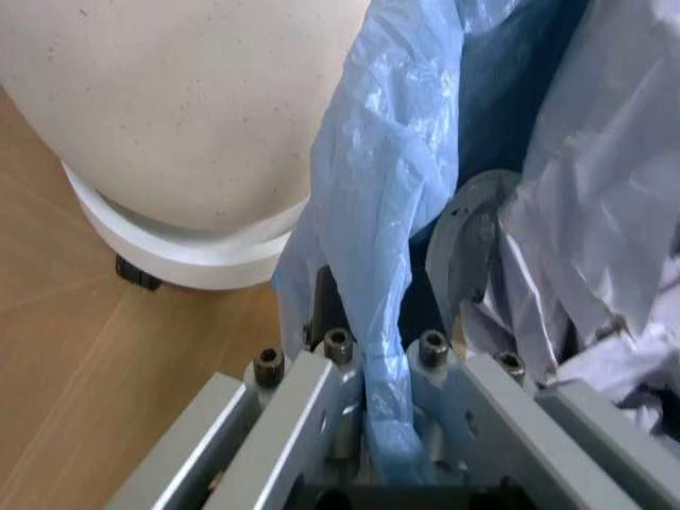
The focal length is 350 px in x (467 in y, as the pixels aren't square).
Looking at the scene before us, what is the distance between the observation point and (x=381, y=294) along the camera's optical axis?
0.312 feet

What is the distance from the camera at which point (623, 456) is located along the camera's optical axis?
0.209ft

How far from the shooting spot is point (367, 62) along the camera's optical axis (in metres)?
0.111

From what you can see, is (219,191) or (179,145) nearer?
(179,145)

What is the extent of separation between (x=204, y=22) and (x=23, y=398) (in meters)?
0.402

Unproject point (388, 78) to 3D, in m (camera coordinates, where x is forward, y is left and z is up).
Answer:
(0.108, -0.016, 0.042)

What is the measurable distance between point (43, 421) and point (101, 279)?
0.134 meters

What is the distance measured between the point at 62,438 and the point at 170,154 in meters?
0.301

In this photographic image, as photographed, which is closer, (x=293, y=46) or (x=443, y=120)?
(x=443, y=120)

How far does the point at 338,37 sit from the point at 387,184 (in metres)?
0.170

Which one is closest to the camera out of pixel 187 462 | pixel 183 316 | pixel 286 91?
pixel 187 462

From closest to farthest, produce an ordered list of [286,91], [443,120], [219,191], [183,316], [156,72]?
[443,120], [156,72], [286,91], [219,191], [183,316]

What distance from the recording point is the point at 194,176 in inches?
10.72

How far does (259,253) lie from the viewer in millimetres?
394

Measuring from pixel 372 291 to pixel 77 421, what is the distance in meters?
0.440

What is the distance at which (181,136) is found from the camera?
242 millimetres

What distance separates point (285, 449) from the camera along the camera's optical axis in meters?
0.064

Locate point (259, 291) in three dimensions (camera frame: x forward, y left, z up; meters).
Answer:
(0.489, 0.110, -0.038)

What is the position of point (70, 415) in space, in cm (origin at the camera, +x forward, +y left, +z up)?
(38.6, 30.1, -13.6)

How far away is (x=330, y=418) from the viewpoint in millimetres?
86

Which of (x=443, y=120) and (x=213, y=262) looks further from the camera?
(x=213, y=262)

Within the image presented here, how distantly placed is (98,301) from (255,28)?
14.87 inches

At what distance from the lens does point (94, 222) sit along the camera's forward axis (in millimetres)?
390
